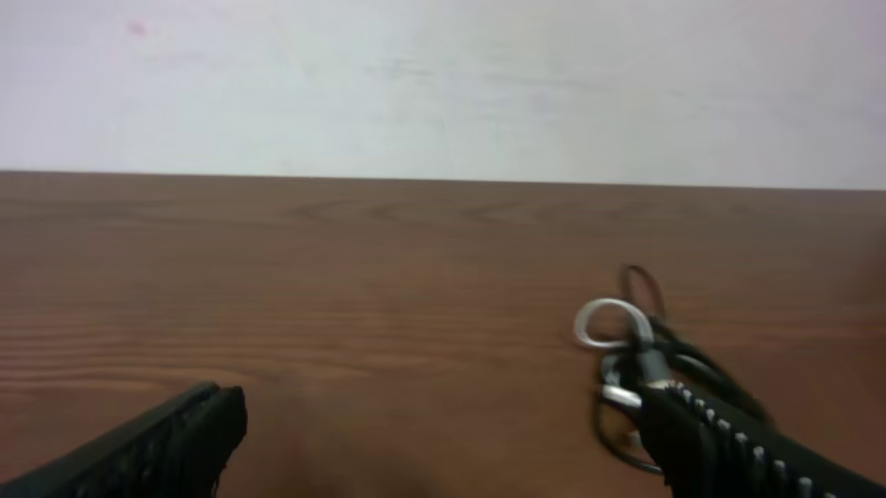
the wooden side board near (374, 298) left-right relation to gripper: left
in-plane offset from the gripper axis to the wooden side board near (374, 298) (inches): left by 2, then down by 5
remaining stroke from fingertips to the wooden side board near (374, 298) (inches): 10
